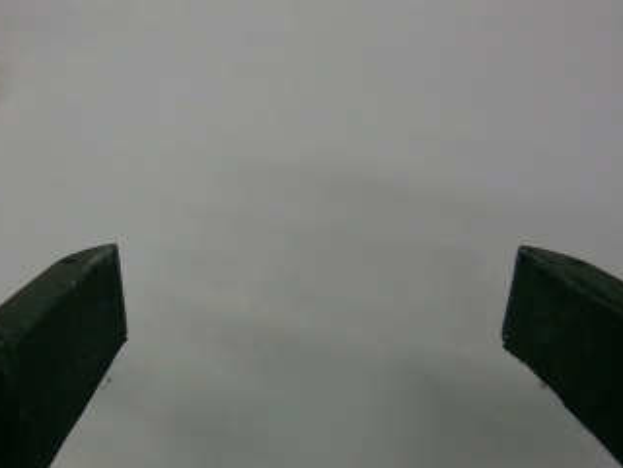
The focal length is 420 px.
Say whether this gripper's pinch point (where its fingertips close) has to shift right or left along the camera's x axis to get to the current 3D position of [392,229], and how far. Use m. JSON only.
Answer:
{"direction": "right", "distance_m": 0.028}

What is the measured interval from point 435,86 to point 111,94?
0.476 feet

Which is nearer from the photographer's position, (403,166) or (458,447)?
(458,447)

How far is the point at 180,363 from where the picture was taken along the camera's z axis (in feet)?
0.374

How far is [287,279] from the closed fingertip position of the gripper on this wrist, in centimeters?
2.1

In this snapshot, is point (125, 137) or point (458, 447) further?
point (125, 137)

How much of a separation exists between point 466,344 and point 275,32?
0.177 m

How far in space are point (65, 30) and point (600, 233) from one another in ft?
0.864

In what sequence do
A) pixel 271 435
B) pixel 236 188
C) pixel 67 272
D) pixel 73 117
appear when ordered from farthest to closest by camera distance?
pixel 73 117 > pixel 236 188 > pixel 271 435 > pixel 67 272

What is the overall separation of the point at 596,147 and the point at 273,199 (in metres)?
0.126

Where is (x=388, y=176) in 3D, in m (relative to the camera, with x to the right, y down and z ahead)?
(0.028, -0.021, 0.159)

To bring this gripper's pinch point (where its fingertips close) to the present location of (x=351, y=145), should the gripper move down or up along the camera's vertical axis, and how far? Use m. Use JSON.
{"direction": "up", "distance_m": 0.043}

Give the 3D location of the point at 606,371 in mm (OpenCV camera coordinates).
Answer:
(47, 22, 72)

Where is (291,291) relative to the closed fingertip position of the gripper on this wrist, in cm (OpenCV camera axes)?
(-0.6, 0.9, 1.6)

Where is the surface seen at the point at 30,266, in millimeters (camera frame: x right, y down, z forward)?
(-92, 11, 131)

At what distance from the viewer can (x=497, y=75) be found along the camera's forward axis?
19.8 centimetres

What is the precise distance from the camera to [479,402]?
11.2cm

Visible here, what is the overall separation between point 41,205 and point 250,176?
77 millimetres

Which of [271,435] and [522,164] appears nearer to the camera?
[271,435]

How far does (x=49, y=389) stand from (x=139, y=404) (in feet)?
0.172

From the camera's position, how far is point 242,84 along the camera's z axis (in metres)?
0.190

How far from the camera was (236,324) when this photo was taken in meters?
0.122

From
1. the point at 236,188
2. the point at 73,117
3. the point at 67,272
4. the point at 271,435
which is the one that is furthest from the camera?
the point at 73,117

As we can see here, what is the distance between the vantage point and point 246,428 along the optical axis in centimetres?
10.5

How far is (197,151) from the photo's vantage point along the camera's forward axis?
16.4 cm

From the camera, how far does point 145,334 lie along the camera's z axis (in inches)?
4.67

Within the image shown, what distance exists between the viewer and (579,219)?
0.489 feet
